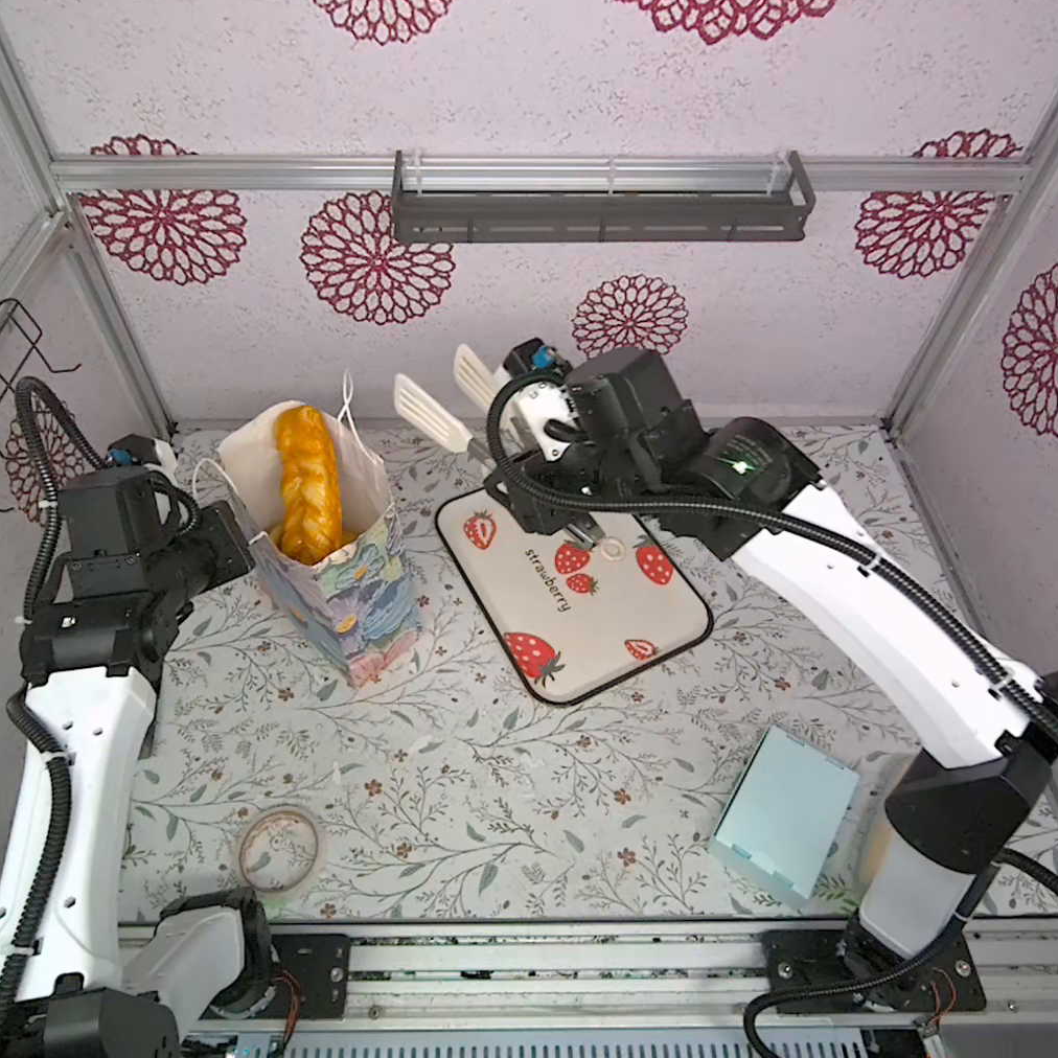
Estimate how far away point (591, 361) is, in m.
0.546
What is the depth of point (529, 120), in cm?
91.4
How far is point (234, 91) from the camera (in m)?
0.885
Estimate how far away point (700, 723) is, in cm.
93.0
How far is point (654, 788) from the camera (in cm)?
88.1
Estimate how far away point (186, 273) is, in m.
1.069
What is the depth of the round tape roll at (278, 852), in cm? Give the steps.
Physical size ≈ 8.7 cm
Edges: (238, 852), (319, 852)
Apparent size = 319 − 238 = 81 px
Focal length ≈ 780 px
Depth = focal length × physical size ÷ apparent size = 780 × 8.7 ÷ 81 = 83.8 cm
